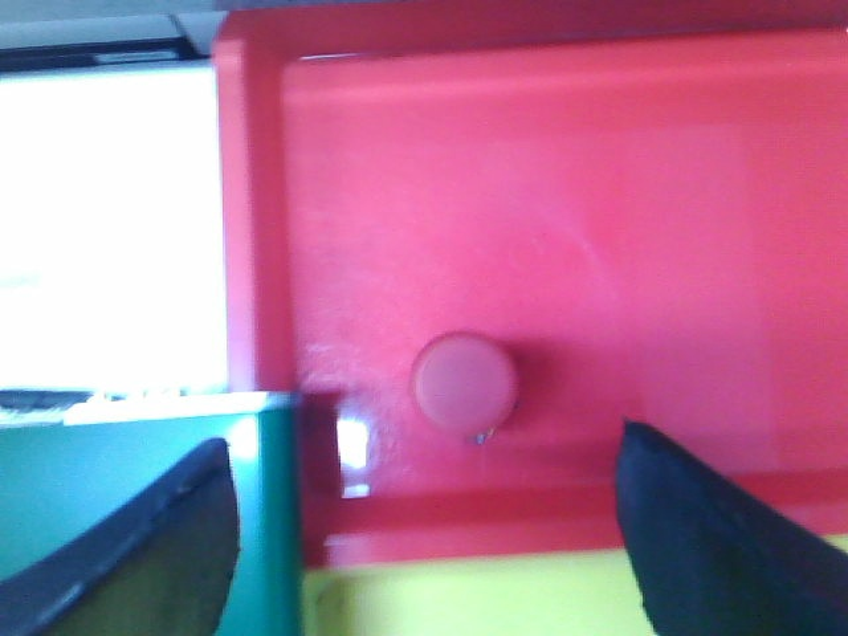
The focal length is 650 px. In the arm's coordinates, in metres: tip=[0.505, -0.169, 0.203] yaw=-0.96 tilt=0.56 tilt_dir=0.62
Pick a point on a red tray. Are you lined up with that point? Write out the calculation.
Red tray: pixel (619, 208)
Going straight down, the gripper lands at: (436, 455)
Error right in the image ≈ 0.091 m
Error up in the image ≈ 0.114 m
Image right, in the arm's axes = (cos(yaw), sin(yaw)) = (cos(-0.96), sin(-0.96)) = (0.574, -0.819)
Image up, in the arm's axes = (-sin(yaw), cos(yaw)) = (0.819, 0.574)
Move = error right × image right + error up × image up = 0.091 × (0.574, -0.819) + 0.114 × (0.819, 0.574) = (0.146, -0.009) m
Goal = tip + move = (0.505, -0.169) + (0.146, -0.009) = (0.651, -0.178) m
Length of the move = √(0.146² + (-0.009)²) = 0.146 m
Lined up (within 0.02 m)? 0.146 ≥ 0.02, so no
